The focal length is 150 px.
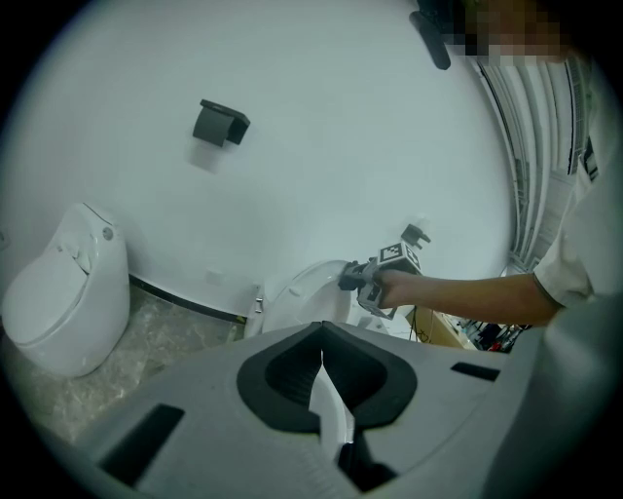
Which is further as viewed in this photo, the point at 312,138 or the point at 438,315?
the point at 438,315

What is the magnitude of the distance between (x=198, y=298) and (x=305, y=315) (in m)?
0.736

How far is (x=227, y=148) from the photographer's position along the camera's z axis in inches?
18.20

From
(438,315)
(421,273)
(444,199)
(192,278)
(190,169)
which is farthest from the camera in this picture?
(438,315)

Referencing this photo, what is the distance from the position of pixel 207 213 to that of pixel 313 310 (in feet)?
2.001

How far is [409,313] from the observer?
4.530 ft

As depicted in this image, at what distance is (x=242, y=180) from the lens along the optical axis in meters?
0.538

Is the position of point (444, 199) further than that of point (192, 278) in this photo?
Yes

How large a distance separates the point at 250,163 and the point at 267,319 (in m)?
0.590

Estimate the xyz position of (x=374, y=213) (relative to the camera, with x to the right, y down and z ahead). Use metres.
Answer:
(0.303, -0.191, 0.741)

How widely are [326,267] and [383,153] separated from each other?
607 mm

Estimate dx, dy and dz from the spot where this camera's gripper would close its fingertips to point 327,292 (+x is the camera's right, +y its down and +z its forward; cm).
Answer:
(2.9, 9.7, 39.2)

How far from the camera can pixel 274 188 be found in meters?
0.582

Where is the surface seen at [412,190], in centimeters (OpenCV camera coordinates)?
(54.1, -33.8, 72.0)

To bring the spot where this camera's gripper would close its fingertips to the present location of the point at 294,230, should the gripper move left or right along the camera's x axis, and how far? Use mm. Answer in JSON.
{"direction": "left", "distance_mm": 115}

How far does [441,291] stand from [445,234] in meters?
1.109

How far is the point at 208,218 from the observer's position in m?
0.570

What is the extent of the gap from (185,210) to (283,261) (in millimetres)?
537

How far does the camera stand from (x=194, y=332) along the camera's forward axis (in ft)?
2.165

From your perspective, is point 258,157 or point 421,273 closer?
point 421,273

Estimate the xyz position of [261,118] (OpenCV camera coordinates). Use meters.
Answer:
(-0.215, -0.509, 0.438)

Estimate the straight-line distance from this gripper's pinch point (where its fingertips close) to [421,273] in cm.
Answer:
26.9

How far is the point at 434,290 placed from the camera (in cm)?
22.1

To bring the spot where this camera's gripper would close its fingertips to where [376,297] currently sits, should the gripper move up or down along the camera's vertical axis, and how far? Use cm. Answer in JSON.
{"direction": "down", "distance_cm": 5.0}

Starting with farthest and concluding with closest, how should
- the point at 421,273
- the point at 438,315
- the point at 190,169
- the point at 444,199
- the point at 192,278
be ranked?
1. the point at 438,315
2. the point at 444,199
3. the point at 192,278
4. the point at 190,169
5. the point at 421,273

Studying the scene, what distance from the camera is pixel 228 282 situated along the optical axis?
73.7 centimetres

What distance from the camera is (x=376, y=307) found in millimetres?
292
